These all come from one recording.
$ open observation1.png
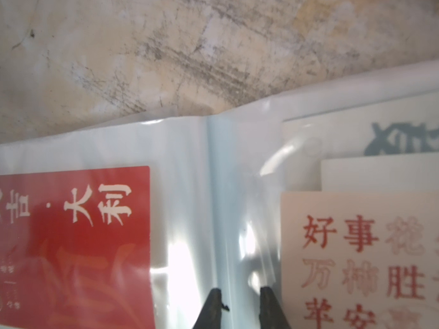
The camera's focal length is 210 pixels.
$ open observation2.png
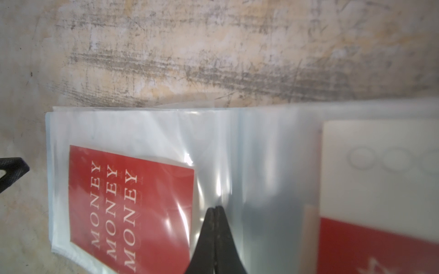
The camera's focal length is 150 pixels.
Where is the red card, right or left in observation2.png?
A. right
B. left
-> B. left
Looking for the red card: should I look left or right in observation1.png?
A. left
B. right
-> A. left
